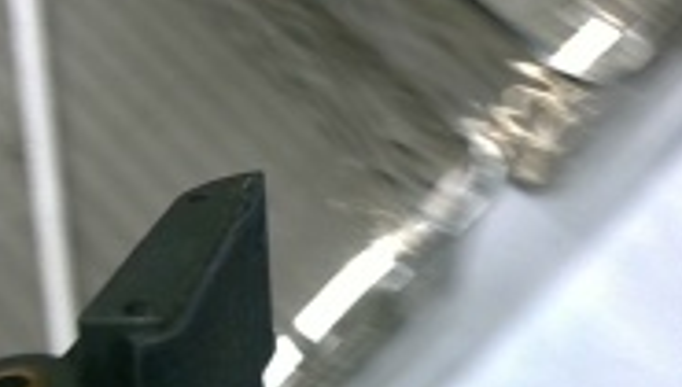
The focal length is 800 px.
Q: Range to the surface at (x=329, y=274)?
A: Close to 25.0 cm.
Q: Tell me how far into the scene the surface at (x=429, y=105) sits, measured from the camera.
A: It's about 26.7 cm away.
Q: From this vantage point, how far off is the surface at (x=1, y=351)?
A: That's 24.7 cm.
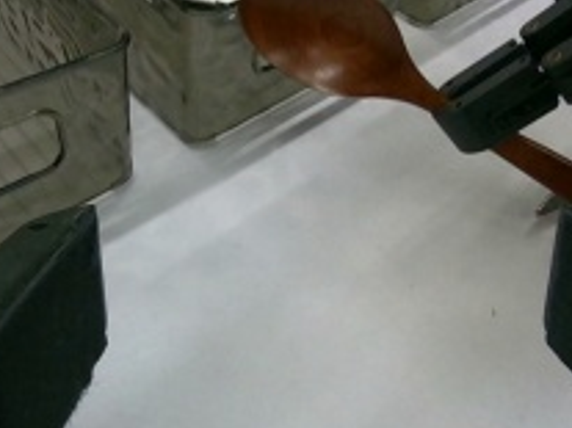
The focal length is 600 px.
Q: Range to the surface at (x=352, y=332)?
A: Close to 24.3 cm.
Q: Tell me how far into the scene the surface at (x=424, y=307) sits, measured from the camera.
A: It's about 25.5 cm away.
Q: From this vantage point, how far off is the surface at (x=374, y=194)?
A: That's 29.1 cm.
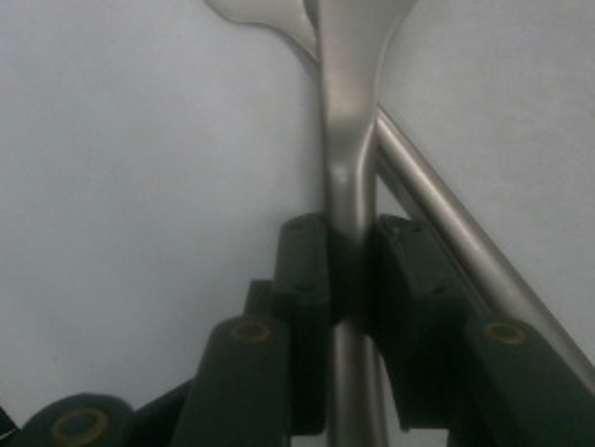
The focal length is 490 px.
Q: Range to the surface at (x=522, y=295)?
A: Close to 10.4 cm.
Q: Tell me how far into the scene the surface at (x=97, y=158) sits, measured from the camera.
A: It's about 10.6 cm away.
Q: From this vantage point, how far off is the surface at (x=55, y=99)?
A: That's 10.4 cm.
